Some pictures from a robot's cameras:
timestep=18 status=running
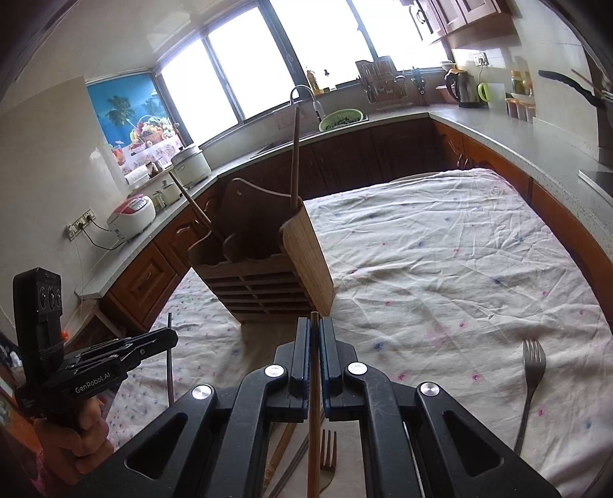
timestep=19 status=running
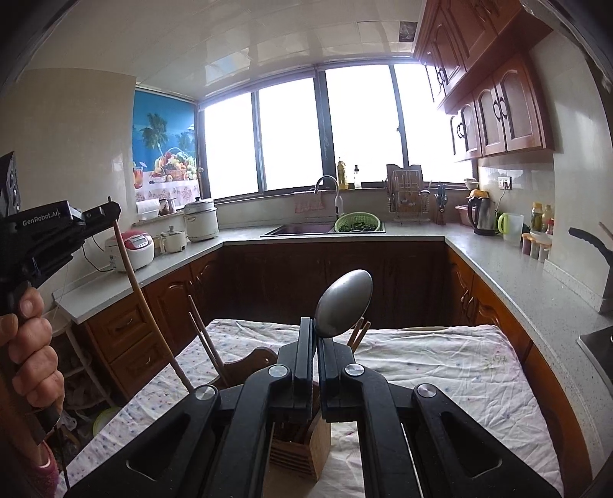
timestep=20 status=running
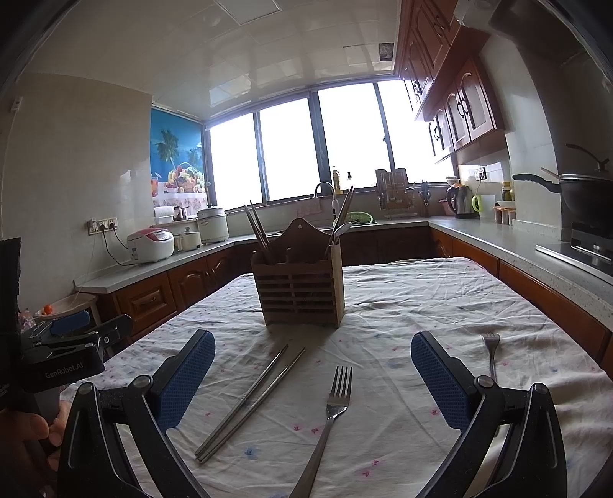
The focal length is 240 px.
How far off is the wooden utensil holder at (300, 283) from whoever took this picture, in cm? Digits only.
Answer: 39
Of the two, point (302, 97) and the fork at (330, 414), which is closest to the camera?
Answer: fork at (330, 414)
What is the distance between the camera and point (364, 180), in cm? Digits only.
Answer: 214
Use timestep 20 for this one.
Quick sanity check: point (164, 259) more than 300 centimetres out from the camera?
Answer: No
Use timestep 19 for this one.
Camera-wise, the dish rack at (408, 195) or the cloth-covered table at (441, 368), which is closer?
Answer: cloth-covered table
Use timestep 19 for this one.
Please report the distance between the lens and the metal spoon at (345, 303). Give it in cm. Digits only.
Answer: 10
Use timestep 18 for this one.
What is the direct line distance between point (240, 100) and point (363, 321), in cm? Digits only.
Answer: 231
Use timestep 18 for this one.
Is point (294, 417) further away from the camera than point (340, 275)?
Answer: No
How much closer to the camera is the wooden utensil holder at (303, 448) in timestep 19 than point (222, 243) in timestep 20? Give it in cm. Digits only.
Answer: 157
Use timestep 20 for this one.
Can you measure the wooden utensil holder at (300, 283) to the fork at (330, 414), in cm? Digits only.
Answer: 22
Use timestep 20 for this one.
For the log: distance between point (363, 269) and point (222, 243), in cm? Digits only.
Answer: 138
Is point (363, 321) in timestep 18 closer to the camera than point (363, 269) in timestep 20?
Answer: Yes
